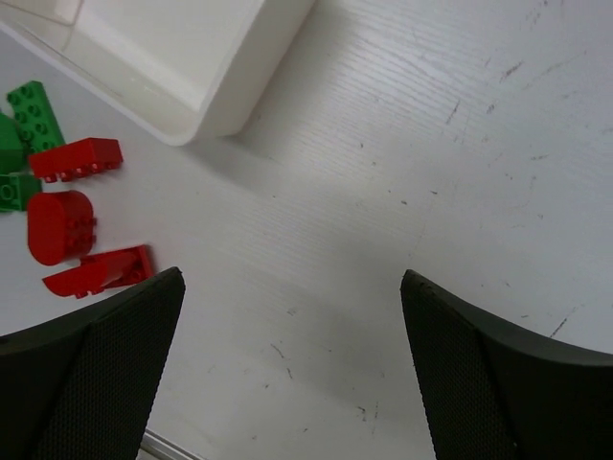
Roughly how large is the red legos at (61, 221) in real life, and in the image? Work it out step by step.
Physical size: about 5.9 cm
Edges: (61, 192), (61, 262)
Size in the image = 262 - 192 = 70 px
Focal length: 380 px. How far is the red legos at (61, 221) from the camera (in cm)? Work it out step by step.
Depth = focal length * physical size / size in the image = 380 * 5.9 / 70 = 32.0 cm
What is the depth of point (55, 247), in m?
0.312
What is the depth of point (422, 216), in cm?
27.3
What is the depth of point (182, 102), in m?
0.295
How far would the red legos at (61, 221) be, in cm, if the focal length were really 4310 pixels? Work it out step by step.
Depth = focal length * physical size / size in the image = 4310 * 5.9 / 70 = 363.3 cm
